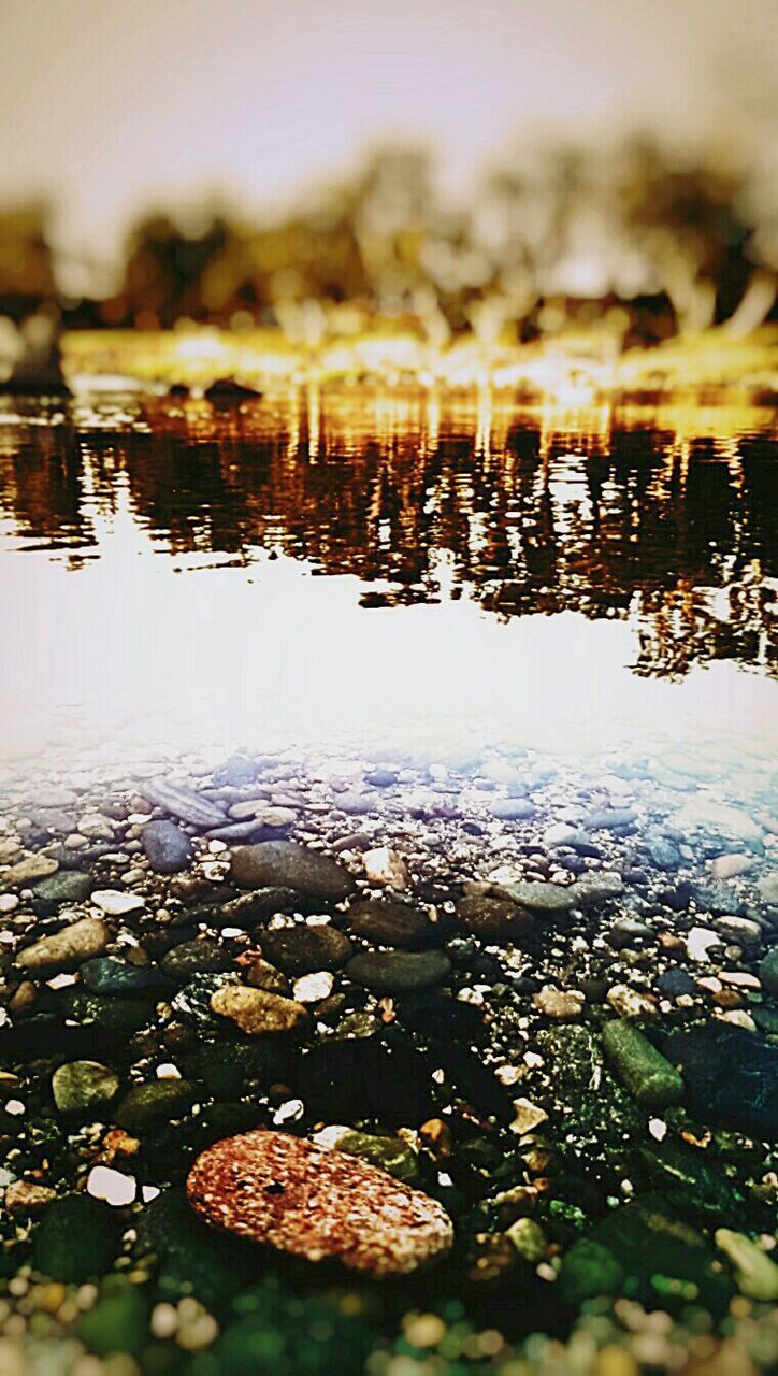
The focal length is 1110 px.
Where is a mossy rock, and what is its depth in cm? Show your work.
Pixel: (75, 1238)
Endpoints: (42, 1272), (110, 1207)
Apparent span = sqrt((110 - 42)^2 + (1272 - 1207)^2) = 94 px
Actual span: about 4.0 cm
Depth = focal length * actual span / apparent span = 1110 * 4.0 / 94 = 47.2 cm
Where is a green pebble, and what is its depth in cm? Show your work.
Pixel: (116, 1321)
Endpoints: (88, 1350), (143, 1295)
Apparent span = sqrt((143 - 88)^2 + (1350 - 1295)^2) = 78 px
Actual span: about 3.1 cm
Depth = focal length * actual span / apparent span = 1110 * 3.1 / 78 = 44.1 cm
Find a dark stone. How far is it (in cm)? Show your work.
Pixel: (365, 1081)
Endpoints: (297, 1074), (432, 1090)
Apparent span = sqrt((432 - 297)^2 + (1090 - 1074)^2) = 136 px
Actual span: about 7.0 cm
Depth = focal length * actual span / apparent span = 1110 * 7.0 / 136 = 57.1 cm
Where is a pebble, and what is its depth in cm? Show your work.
Pixel: (316, 1204)
Endpoints: (192, 1169), (451, 1243)
Apparent span = sqrt((451 - 192)^2 + (1243 - 1169)^2) = 269 px
Actual span: about 11.8 cm
Depth = focal length * actual span / apparent span = 1110 * 11.8 / 269 = 48.7 cm
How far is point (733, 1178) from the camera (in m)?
0.518
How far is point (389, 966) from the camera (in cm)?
65.0
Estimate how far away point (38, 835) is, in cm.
76.9
